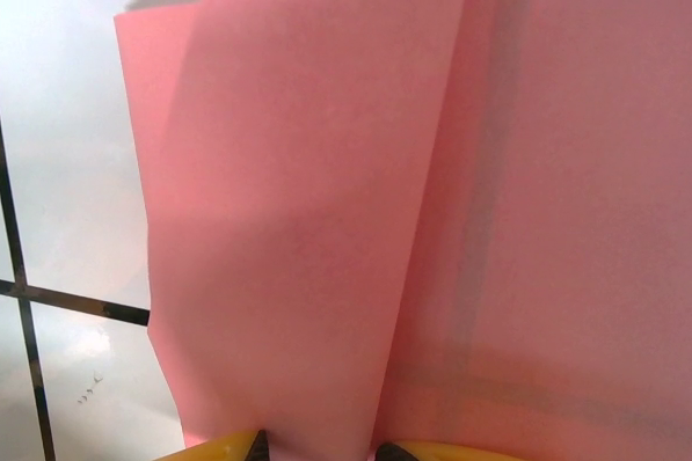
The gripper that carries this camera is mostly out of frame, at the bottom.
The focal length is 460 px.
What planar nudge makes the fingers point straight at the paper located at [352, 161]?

The move is 2 millimeters to the right and 59 millimeters up.

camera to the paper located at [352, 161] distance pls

Somewhere near 64 millimeters.

